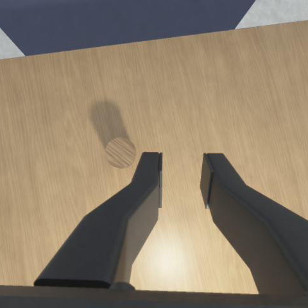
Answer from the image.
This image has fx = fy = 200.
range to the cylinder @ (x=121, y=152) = 36 cm
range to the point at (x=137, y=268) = 42 cm
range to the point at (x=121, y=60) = 46 cm
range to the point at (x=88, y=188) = 42 cm
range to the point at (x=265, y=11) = 137 cm
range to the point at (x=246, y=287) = 44 cm
